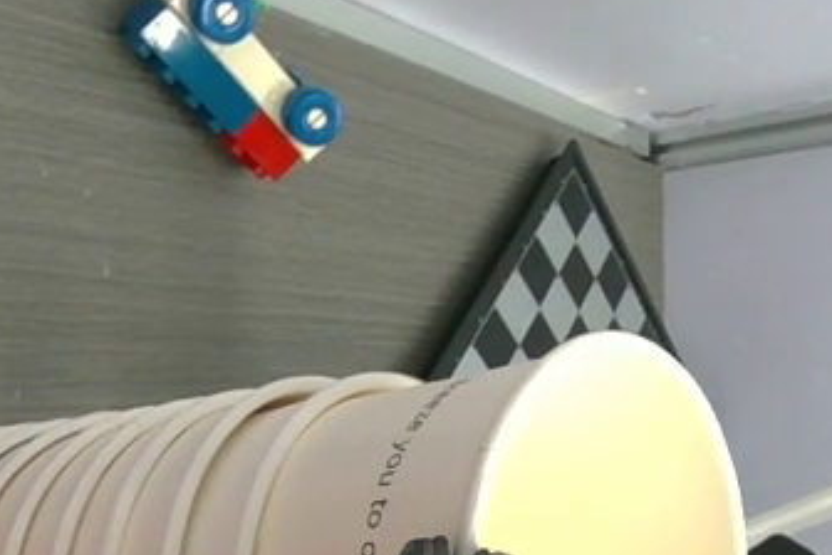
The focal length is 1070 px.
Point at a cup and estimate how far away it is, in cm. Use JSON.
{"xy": [553, 459], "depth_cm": 19.2}
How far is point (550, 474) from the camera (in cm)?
19.4
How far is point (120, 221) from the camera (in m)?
0.482
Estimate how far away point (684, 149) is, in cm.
92.0
